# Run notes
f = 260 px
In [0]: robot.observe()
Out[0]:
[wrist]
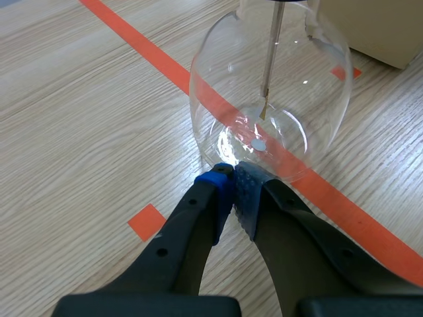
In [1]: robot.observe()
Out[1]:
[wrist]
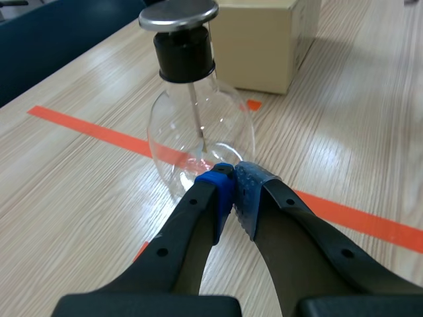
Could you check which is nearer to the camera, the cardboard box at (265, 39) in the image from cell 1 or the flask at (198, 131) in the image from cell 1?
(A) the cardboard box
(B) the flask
B
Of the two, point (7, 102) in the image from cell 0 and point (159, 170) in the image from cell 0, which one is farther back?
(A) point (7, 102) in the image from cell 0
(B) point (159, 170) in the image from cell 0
A
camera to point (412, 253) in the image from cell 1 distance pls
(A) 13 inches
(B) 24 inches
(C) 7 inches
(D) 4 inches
C
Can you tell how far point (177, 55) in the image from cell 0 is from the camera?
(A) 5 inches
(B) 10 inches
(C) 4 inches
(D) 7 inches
B
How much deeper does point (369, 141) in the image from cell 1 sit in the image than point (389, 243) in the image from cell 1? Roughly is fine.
3 inches
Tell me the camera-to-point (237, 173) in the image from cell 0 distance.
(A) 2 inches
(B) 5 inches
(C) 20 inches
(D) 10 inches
B
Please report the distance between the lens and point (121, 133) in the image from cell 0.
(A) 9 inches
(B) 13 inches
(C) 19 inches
A
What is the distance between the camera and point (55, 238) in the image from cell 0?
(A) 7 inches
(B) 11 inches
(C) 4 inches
A
